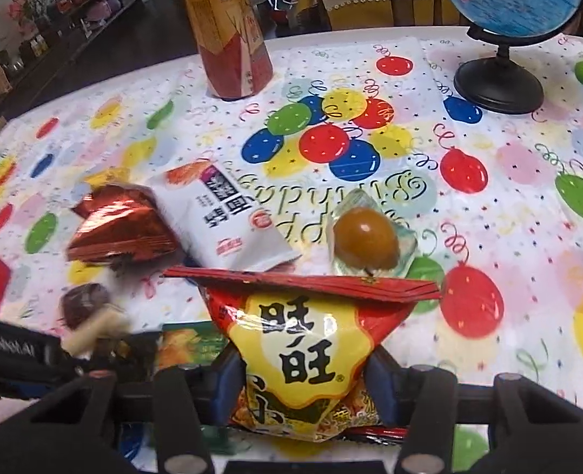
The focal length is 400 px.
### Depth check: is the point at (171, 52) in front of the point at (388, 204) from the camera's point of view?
No.

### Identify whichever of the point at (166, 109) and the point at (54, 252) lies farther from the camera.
The point at (166, 109).

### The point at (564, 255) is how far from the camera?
23.0 cm.

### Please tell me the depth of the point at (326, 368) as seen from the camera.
12.8 cm.

